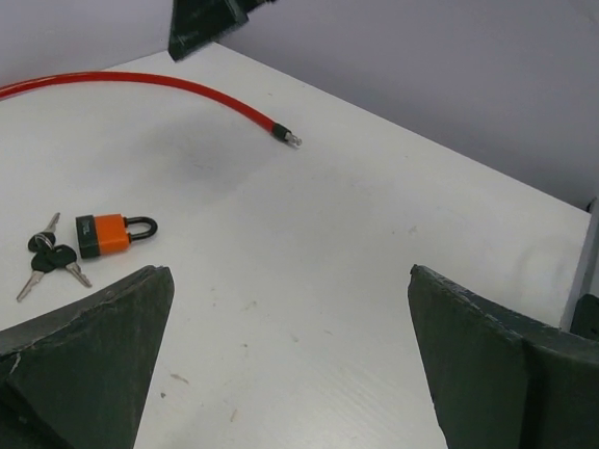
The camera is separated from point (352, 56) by 66.5 cm.
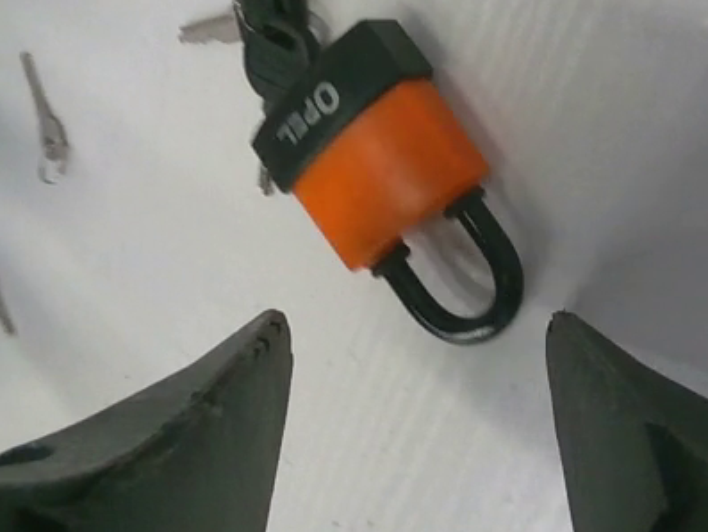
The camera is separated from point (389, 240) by 15.5 cm.
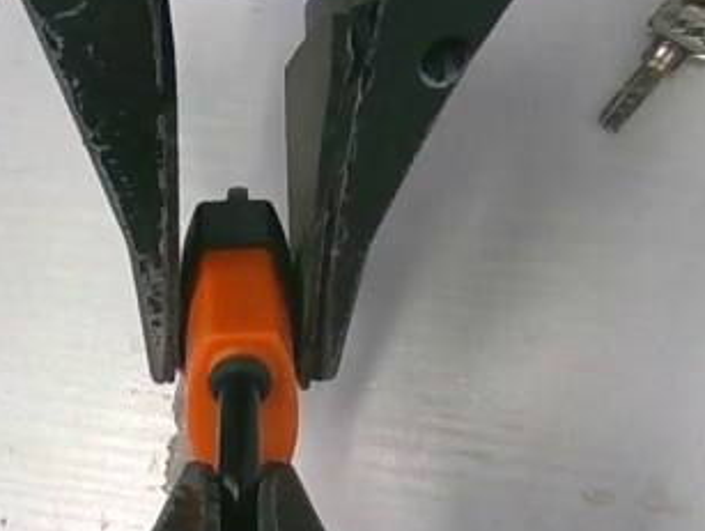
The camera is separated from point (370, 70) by 13.4 cm.
